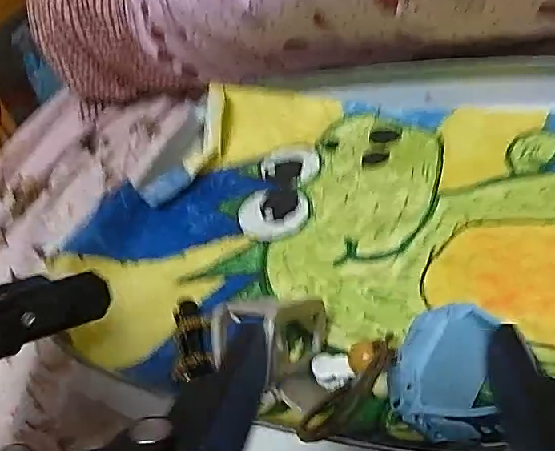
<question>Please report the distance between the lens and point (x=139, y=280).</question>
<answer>13.3 in</answer>
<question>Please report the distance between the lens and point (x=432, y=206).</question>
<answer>10.9 in</answer>
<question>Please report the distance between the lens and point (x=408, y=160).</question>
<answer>12.3 in</answer>
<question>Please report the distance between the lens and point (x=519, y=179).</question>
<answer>10.3 in</answer>
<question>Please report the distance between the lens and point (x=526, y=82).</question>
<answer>11.3 in</answer>
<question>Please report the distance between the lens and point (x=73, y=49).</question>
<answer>19.4 in</answer>
